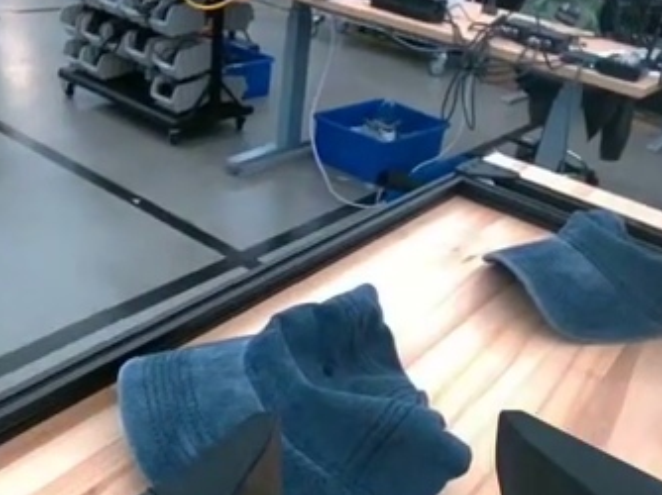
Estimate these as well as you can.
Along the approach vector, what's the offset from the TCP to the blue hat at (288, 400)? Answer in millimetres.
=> 233 millimetres
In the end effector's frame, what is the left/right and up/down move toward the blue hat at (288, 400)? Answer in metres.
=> 0.037 metres to the left and 0.105 metres down
